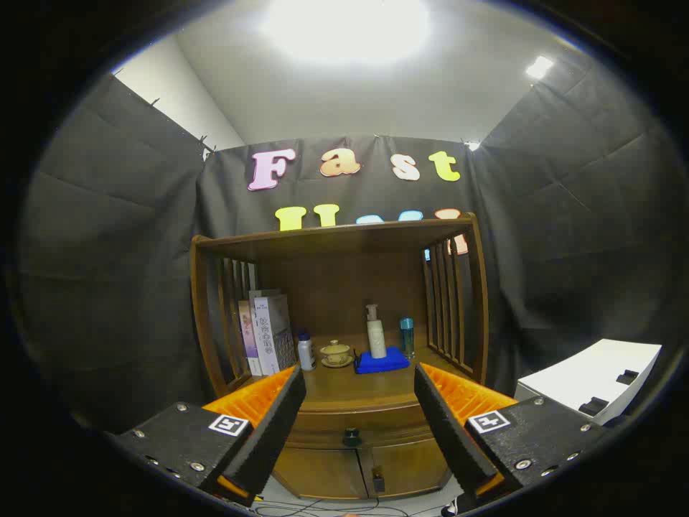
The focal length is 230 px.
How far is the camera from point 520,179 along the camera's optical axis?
921 millimetres

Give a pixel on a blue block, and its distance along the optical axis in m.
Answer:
[381,361], 0.548 m

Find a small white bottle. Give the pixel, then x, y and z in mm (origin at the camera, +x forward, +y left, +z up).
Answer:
(306, 352), at (562, 103, -278)

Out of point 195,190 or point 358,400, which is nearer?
point 358,400

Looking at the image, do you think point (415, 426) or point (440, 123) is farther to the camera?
point (440, 123)

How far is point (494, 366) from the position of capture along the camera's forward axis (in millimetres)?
950

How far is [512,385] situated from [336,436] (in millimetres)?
1055

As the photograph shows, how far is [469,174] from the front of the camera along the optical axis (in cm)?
131.9

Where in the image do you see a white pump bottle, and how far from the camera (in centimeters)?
(376, 331), 61.1 centimeters

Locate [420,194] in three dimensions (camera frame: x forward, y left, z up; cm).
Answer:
(128.3, -44.2, 43.7)

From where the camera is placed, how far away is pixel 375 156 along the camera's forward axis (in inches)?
53.41

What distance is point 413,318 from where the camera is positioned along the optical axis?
694 millimetres

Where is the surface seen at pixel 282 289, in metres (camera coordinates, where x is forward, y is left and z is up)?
(0.717, 0.196, -0.108)

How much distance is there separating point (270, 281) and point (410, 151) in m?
1.313

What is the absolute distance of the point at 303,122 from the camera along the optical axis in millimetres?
2463

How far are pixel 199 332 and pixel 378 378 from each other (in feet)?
1.343

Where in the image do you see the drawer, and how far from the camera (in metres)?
[354,423], 0.333 metres

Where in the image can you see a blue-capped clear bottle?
(407,335)

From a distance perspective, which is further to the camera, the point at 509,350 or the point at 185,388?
the point at 509,350

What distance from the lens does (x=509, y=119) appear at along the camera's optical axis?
0.902 metres

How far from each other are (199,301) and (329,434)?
1.276ft

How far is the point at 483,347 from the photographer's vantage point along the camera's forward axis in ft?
1.127
